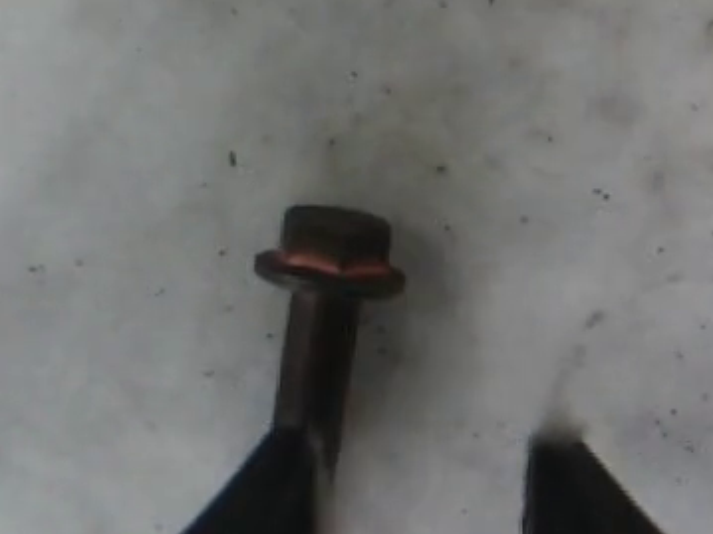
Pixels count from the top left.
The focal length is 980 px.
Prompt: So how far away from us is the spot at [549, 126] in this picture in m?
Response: 0.136 metres

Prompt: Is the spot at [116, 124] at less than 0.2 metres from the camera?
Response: yes

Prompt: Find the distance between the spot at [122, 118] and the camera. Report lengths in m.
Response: 0.136 metres

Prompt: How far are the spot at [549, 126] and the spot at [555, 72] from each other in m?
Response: 0.008 metres

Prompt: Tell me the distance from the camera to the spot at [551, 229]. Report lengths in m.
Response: 0.138 metres

